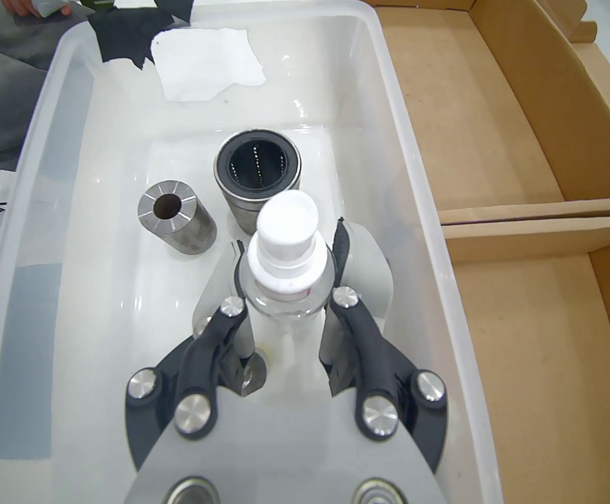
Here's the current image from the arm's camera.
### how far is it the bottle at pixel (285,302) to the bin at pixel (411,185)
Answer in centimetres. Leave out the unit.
7.9

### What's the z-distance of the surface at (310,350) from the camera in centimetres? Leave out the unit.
18.8

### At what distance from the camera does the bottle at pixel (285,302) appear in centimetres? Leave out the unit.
9.8

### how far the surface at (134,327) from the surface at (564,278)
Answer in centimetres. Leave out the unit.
35.9

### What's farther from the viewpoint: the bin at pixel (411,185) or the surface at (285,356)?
surface at (285,356)

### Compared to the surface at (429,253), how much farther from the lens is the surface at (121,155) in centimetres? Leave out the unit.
8.8

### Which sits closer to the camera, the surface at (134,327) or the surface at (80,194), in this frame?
surface at (80,194)

